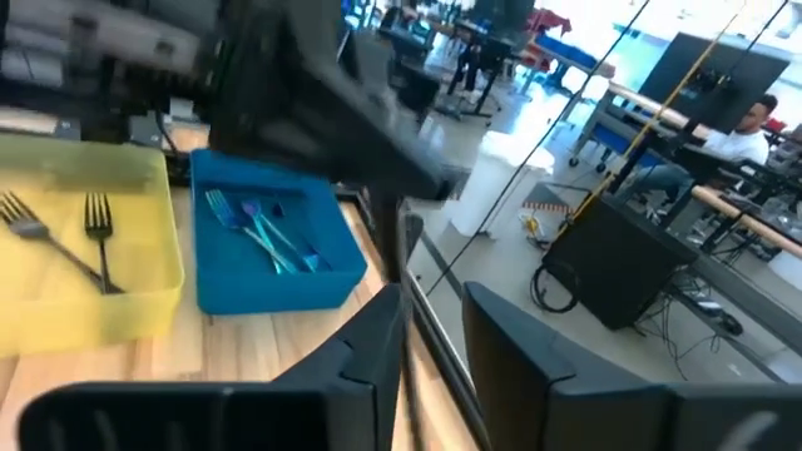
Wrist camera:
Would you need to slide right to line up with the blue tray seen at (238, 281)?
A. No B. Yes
A
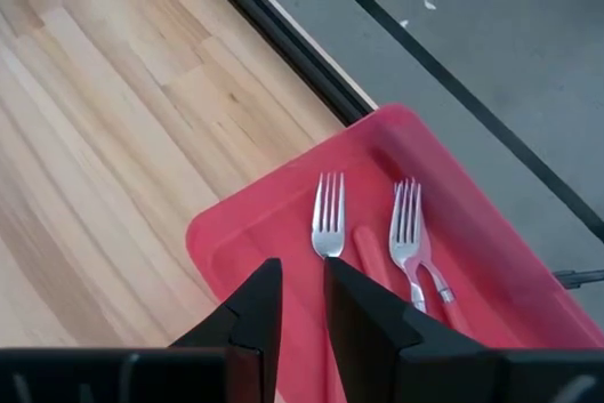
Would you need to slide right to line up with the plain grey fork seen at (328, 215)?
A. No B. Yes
B
